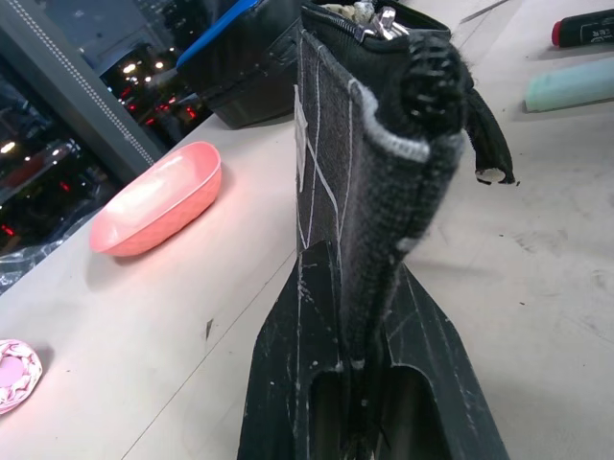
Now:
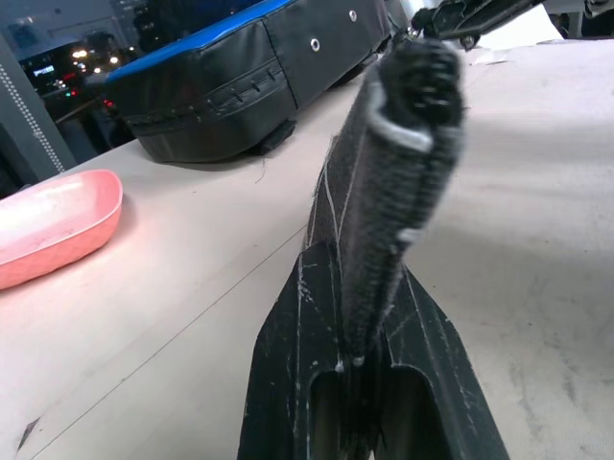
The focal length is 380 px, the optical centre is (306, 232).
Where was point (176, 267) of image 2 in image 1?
[281, 199]
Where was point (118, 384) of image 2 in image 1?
[264, 286]
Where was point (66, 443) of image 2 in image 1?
[240, 328]
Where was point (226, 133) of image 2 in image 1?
[293, 81]
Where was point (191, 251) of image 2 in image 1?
[290, 185]
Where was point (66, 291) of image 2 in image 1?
[197, 240]
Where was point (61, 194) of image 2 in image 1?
[167, 170]
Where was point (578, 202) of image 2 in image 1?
out of view
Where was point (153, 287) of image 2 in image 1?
[267, 218]
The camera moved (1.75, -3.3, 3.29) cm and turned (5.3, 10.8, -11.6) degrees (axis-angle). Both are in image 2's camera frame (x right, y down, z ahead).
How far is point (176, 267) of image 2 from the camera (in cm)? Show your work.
Match in image 1: (281, 199)
Lens distortion: small
Corrected for the turn = (281, 199) rotated by (-5.3, -10.8, 11.6) degrees = (212, 222)
Shift in y = 222 − 267 = -45 px
Pixels from centre = 222 − 232 = -10 px
Depth = (focal length × move down − pixels from centre × move ahead) / shift = (380 × (-3.3) − (-10) × 3.29) / (-45) = (-1254 − (-32.9)) / (-45) = -1221.1 / (-45) = 27.1 cm
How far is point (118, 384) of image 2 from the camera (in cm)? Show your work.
Match in image 1: (264, 286)
Lens distortion: small
Corrected for the turn = (264, 286) rotated by (-5.3, -10.8, 11.6) degrees = (174, 308)
Shift in y = 308 − 384 = -76 px
Pixels from centre = 308 − 232 = 76 px
Depth = (focal length × move down − pixels from centre × move ahead) / shift = (380 × (-3.3) − 76 × 3.29) / (-76) = (-1254 − 250.04) / (-76) = -1504.04 / (-76) = 19.8 cm
